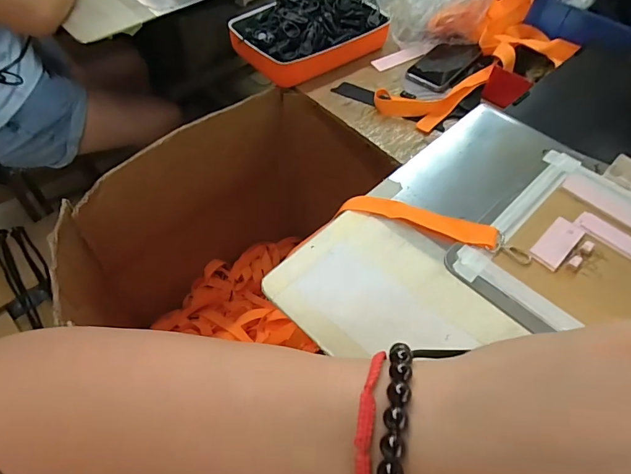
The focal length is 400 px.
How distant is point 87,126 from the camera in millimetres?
930

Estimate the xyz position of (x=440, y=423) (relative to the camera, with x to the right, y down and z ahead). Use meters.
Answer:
(0.038, 0.057, 0.120)

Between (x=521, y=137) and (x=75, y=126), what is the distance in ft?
2.92

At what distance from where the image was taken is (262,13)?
2.557ft

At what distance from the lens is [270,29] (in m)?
0.73

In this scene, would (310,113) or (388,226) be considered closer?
(388,226)

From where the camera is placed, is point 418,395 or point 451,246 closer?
point 418,395

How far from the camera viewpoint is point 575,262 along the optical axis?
411mm

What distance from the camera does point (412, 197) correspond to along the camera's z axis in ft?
1.52

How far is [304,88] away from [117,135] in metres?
0.54

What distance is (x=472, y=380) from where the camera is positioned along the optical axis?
12.6 cm

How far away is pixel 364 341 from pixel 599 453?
27.1cm

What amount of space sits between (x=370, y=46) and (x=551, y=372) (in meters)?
0.77

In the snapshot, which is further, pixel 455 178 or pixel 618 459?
pixel 455 178

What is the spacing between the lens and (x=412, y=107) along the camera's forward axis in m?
0.69

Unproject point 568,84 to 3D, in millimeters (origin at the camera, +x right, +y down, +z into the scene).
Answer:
(418, -248, 704)

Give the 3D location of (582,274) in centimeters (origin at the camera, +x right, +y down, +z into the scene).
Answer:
(26.7, 3.9, 41.1)

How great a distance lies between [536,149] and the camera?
1.678 ft

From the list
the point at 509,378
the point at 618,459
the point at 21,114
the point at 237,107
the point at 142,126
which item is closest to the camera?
the point at 618,459

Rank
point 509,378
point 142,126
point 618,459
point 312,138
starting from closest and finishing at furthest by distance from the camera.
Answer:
point 618,459, point 509,378, point 312,138, point 142,126

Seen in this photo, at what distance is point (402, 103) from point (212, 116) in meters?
0.32

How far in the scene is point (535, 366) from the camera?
0.12 m

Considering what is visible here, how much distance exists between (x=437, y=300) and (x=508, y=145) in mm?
243
